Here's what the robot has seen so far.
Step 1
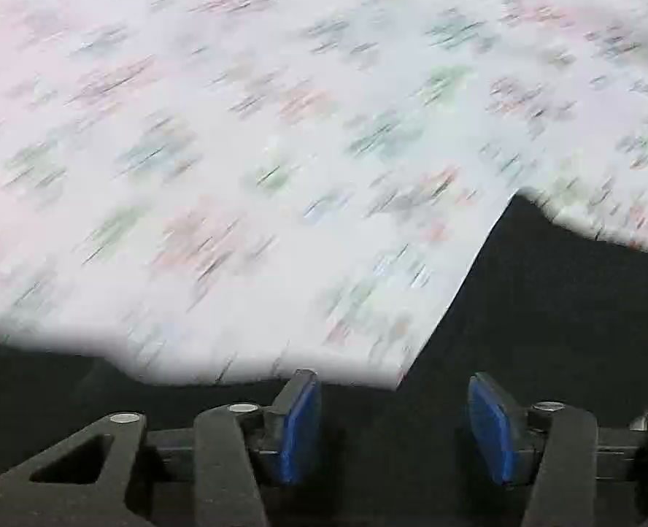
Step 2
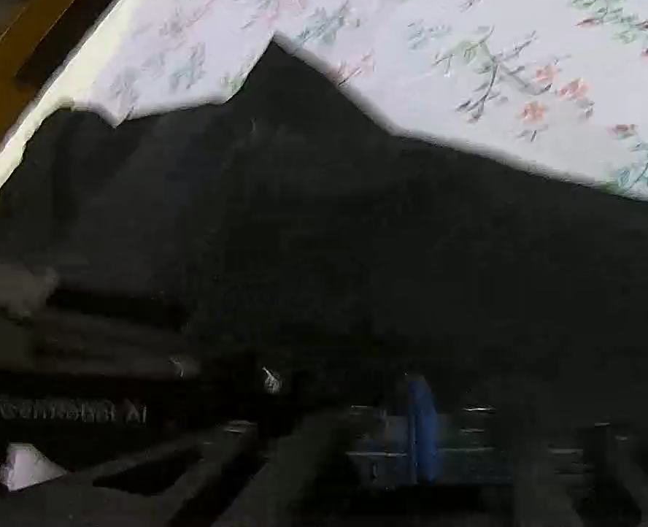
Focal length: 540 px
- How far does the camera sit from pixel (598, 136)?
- 8 inches
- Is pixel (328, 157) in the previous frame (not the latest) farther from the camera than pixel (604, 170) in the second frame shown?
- Yes
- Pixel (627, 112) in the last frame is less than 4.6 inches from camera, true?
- No
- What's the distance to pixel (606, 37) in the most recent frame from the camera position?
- 8 inches
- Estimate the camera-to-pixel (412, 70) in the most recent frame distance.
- 10 inches
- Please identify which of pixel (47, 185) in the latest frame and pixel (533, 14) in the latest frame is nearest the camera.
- Pixel (533, 14) in the latest frame
